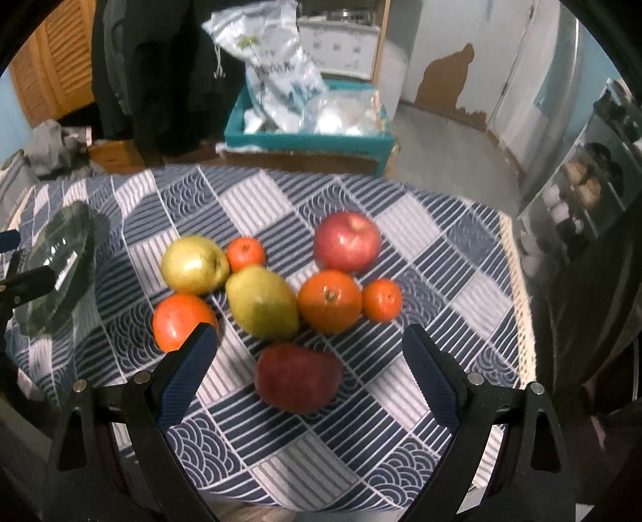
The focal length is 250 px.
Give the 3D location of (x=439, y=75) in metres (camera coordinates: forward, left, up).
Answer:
(1.040, -0.785, 1.118)

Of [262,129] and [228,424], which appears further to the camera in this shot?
[262,129]

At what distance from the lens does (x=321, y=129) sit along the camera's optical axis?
0.46 m

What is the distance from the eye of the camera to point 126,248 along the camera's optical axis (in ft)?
0.86

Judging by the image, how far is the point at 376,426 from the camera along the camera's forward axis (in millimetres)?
203

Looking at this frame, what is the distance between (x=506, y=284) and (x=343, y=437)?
0.28 meters

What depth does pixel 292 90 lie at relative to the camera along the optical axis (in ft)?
1.43

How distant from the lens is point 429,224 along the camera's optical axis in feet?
1.03

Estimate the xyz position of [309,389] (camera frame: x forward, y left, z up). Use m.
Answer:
(0.175, 0.001, -0.101)

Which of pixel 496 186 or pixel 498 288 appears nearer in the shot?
pixel 498 288

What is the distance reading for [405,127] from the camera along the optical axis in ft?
3.73

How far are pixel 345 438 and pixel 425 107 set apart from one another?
1748 millimetres

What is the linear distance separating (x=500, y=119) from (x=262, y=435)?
194.4 cm

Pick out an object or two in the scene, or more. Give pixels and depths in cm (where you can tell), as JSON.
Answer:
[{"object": "shoe rack", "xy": [593, 169]}, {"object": "blue-and-white checked tablecloth", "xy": [449, 261], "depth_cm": 29.8}, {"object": "dark red apple", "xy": [298, 378], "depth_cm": 17.7}]

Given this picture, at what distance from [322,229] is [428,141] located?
1.19 metres

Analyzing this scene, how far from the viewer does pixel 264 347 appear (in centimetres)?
24.7

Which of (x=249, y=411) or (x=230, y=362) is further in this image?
(x=230, y=362)

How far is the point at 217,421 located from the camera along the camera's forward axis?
192 mm
